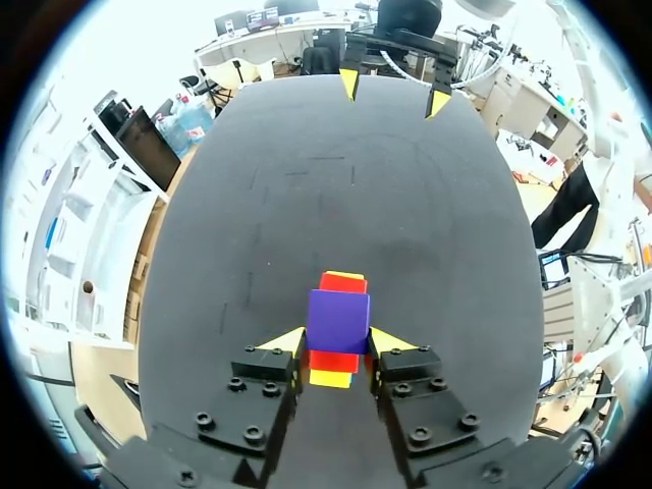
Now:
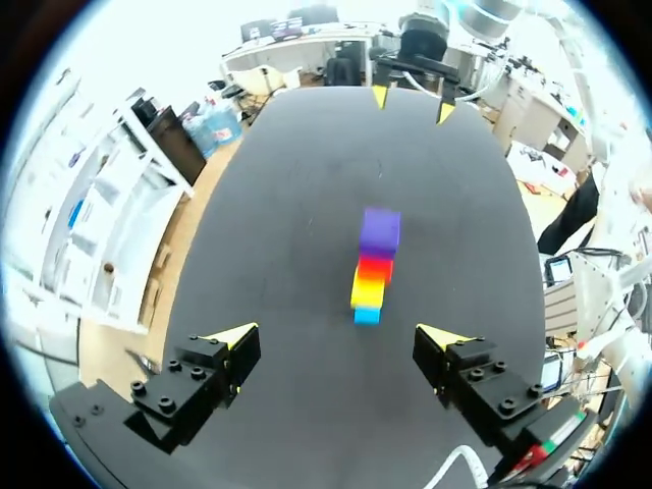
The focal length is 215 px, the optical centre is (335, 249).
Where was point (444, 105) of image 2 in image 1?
[437, 94]
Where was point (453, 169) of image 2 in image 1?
[444, 170]
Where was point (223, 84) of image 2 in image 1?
[196, 79]
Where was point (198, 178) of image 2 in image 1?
[172, 181]
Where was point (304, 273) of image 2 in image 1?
[263, 315]
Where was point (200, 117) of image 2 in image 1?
[172, 117]
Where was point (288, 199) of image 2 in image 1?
[243, 219]
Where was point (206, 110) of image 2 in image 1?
[178, 108]
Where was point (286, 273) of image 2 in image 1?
[244, 315]
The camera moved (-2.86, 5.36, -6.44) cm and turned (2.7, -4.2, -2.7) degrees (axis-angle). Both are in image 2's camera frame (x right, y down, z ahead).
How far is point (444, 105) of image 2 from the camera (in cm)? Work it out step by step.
Same point in image 1: (437, 94)
Lens distortion: too large to triangulate
Estimated depth ≈ 23.6 cm
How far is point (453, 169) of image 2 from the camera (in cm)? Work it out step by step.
Same point in image 1: (444, 170)
Lens distortion: too large to triangulate
Estimated depth ≈ 37.6 cm
